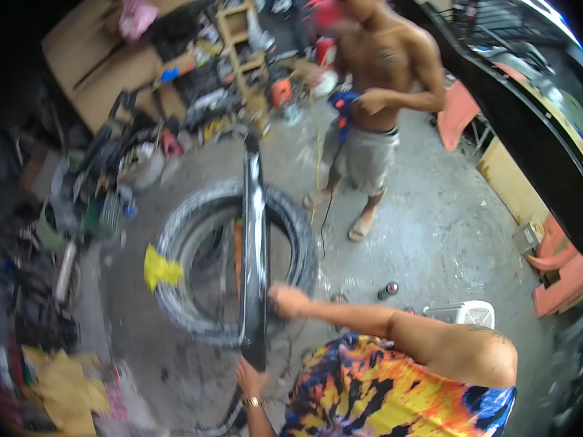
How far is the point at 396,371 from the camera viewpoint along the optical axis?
0.203 metres

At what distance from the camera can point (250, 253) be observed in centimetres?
72.6

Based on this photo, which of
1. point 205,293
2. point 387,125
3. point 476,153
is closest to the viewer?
point 387,125

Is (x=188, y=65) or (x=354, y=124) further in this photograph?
(x=188, y=65)

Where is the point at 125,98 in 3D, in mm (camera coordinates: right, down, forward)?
(-2142, -1580, 1982)

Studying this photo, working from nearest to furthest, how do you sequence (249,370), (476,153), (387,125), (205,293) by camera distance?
1. (249,370)
2. (387,125)
3. (205,293)
4. (476,153)

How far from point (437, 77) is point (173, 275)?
49.48 inches

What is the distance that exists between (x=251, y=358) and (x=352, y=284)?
1.012 m

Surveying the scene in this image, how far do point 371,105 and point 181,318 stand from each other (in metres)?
1.003

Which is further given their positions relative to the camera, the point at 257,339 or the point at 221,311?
the point at 221,311

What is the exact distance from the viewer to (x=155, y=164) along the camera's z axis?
2234 millimetres

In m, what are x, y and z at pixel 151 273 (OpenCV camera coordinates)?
(-0.540, 0.213, 0.724)

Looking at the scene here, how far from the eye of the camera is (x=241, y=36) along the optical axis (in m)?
2.122

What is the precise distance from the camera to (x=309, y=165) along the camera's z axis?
201.4 cm

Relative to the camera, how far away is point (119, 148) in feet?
6.468

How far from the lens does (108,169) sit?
1.980m

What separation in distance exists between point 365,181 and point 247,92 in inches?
87.08

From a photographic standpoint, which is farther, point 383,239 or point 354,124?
point 383,239

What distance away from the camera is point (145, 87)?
1.839 m

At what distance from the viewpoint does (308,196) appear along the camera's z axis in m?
1.779

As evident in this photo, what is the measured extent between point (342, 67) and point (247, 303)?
107.4cm

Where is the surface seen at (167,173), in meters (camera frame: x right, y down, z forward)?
(-1.507, -0.560, 2.391)

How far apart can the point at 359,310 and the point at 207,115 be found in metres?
2.770
